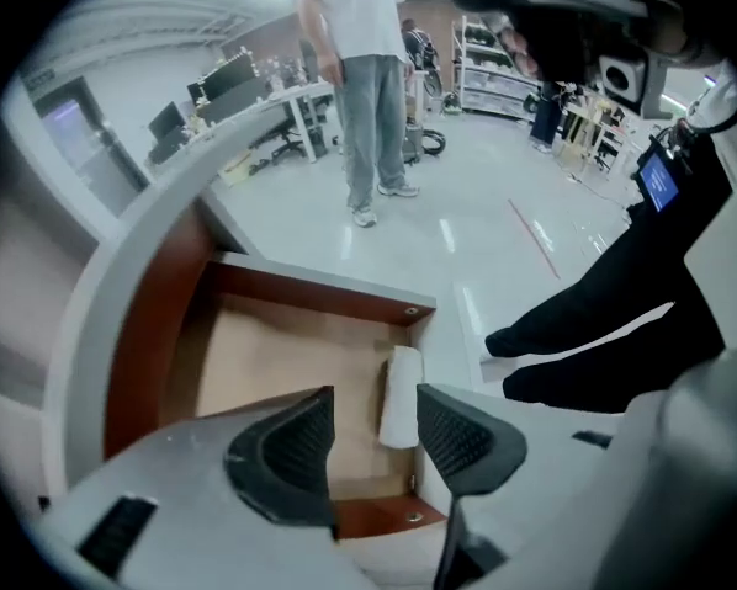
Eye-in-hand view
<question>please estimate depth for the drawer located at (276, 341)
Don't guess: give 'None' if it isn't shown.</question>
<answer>6.5 inches</answer>
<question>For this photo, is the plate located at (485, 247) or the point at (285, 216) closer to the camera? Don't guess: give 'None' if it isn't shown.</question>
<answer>None</answer>
